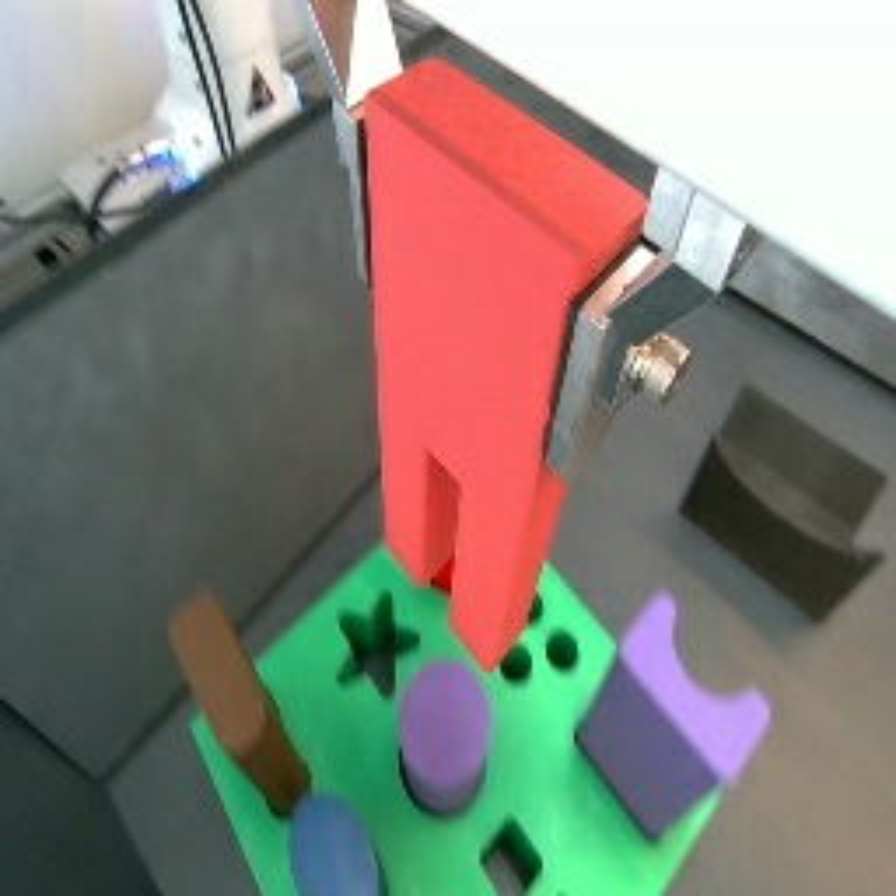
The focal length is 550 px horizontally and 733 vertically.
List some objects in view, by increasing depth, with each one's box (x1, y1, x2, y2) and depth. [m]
1. brown block: [168, 592, 312, 816], 0.252 m
2. purple curved block: [578, 592, 770, 836], 0.252 m
3. purple curved block: [290, 794, 385, 896], 0.256 m
4. purple curved block: [399, 662, 490, 816], 0.288 m
5. green board with holes: [196, 546, 718, 896], 0.350 m
6. dark gray curved block: [682, 388, 886, 620], 0.464 m

